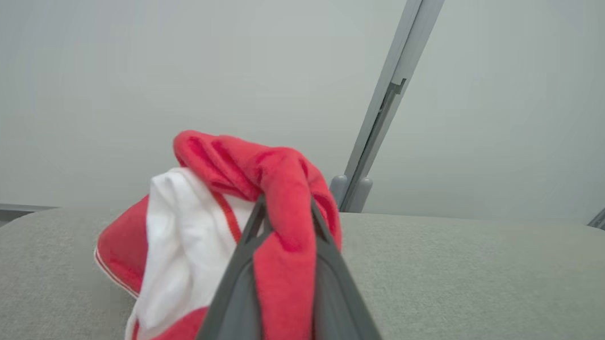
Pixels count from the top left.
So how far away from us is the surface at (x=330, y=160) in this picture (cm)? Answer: Approx. 70 cm
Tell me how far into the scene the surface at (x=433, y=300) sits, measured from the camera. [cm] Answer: Approx. 31 cm
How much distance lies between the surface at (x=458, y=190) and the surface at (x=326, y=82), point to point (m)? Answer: Approx. 0.55 m
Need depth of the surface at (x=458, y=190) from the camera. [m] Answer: Approx. 0.84 m
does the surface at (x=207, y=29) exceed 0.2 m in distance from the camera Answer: Yes
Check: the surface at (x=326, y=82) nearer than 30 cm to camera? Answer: No
